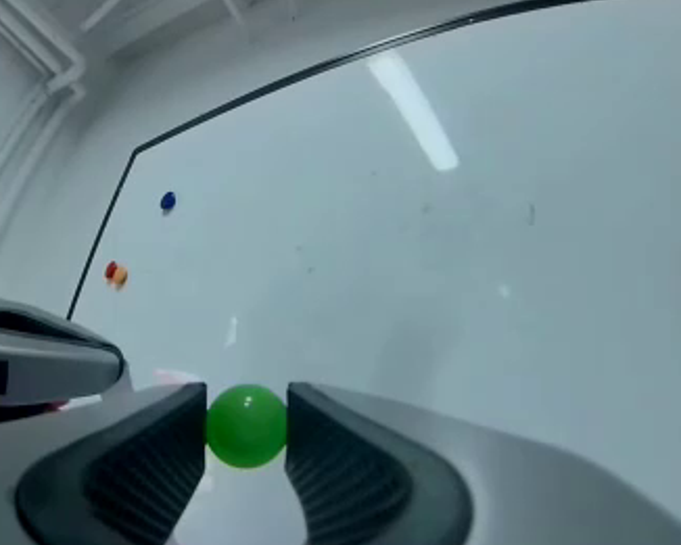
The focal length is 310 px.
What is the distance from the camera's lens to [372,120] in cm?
29.6

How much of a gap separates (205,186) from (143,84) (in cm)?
186.9

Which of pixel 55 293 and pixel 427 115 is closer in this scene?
pixel 427 115

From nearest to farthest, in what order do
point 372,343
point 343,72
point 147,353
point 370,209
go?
point 372,343 → point 370,209 → point 147,353 → point 343,72

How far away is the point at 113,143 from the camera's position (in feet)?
4.290

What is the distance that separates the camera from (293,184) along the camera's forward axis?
0.307 meters

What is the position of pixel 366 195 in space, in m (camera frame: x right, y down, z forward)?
(0.024, -0.065, 0.269)

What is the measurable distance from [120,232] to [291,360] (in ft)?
1.282

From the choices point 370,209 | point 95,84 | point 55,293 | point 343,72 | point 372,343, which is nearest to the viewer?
point 372,343

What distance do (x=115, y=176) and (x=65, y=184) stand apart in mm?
566

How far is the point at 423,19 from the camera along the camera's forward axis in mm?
1133

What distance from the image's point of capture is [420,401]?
0.199 meters

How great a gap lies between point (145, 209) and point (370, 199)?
0.360 m

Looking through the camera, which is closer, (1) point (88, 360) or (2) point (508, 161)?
(1) point (88, 360)

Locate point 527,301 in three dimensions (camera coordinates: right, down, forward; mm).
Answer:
(117, 19, 197)

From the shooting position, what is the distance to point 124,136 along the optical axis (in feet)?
4.277

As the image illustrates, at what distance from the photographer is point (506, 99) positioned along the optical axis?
0.246m

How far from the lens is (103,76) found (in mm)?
1580

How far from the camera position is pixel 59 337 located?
0.135 metres

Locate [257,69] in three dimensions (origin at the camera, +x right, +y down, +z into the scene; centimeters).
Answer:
(-33.1, -92.9, 123.4)

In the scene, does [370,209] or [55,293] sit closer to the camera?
[370,209]

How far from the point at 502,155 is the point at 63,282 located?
58.99 inches

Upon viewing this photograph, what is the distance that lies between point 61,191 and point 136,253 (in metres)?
1.674
